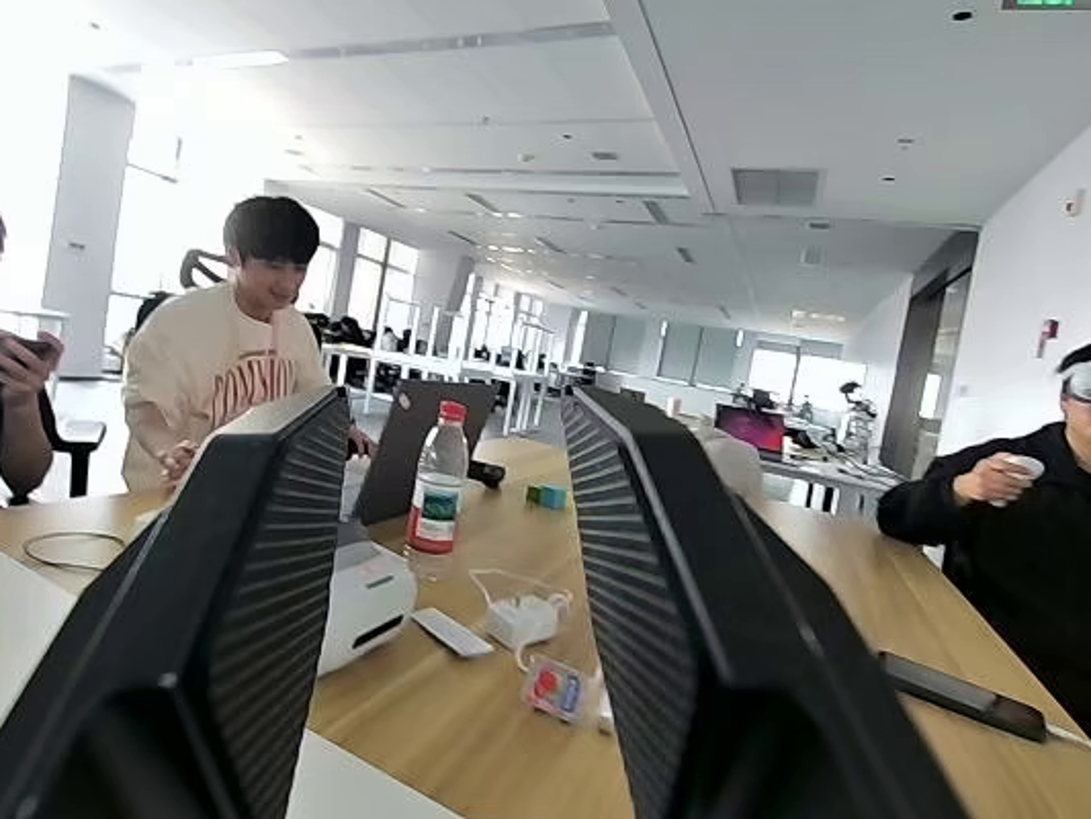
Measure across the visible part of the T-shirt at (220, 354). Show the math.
Real size ≈ 36.7 cm
Edge pixels: (122, 398), (304, 318)
Apparent size = √((304 − 122)² + (398 − 318)²) = 199 px
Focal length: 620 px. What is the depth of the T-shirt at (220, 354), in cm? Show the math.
Distance from the camera = focal length × real size / apparent size = 620 × 36.7 / 199 = 114.3 cm
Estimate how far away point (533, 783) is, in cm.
44.7
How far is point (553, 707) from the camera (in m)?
0.534
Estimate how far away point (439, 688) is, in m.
0.542
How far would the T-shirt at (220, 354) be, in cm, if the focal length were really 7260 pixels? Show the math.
Distance from the camera = focal length × real size / apparent size = 7260 × 36.7 / 199 = 1338.9 cm
